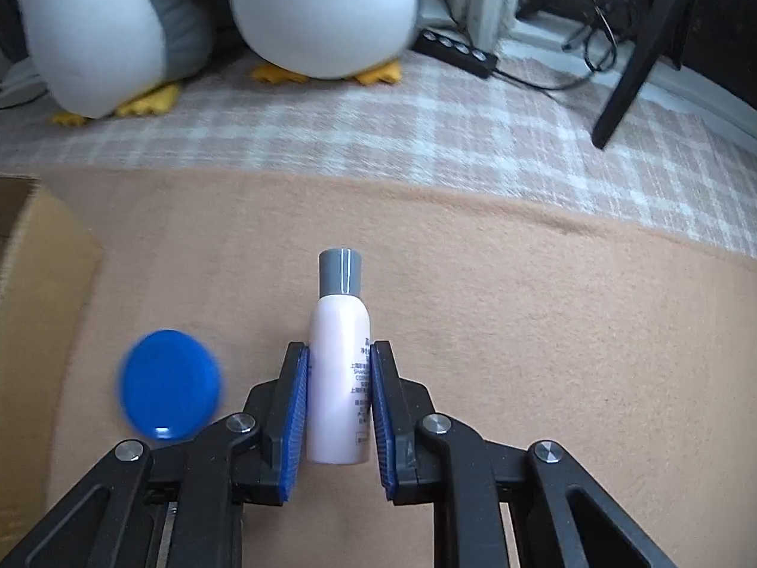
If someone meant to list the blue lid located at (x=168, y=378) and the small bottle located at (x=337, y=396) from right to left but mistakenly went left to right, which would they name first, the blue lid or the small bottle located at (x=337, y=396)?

the blue lid

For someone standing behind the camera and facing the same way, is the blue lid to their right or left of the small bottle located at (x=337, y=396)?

left

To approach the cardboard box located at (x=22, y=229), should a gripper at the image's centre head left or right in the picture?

left

